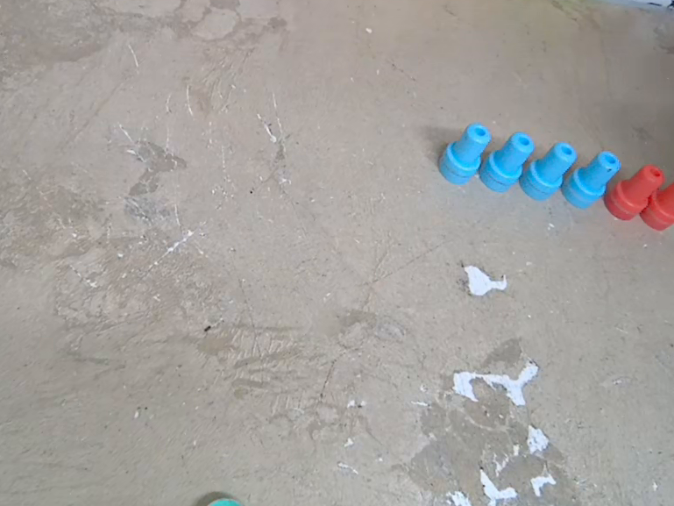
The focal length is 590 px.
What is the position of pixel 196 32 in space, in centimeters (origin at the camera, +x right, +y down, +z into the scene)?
(-10.6, -15.3, 43.5)

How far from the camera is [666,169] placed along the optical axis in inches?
20.71

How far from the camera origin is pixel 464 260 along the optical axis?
40.2cm

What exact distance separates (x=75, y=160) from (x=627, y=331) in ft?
1.225

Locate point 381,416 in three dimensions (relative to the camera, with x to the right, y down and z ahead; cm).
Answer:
(2.3, 8.4, 32.5)

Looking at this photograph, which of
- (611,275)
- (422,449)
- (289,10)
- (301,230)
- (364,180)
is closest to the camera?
(422,449)

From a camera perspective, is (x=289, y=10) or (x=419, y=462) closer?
(x=419, y=462)

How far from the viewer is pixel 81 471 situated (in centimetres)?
26.1

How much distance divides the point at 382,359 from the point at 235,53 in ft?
0.786

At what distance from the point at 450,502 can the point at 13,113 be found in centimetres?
33.0

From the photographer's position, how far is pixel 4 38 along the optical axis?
37.6 cm

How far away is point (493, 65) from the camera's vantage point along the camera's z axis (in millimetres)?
528

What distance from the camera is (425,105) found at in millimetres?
473

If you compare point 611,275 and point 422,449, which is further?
point 611,275

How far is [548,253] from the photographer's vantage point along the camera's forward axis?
0.430 meters

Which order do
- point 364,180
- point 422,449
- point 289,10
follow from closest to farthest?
point 422,449
point 364,180
point 289,10

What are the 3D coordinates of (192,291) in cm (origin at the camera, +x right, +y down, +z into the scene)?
(-8.3, 2.0, 32.6)

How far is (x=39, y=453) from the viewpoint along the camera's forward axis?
259 mm

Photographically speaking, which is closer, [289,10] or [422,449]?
[422,449]

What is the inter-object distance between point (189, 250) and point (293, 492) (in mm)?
139

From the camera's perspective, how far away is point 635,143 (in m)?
0.532

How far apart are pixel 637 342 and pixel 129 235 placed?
336 millimetres
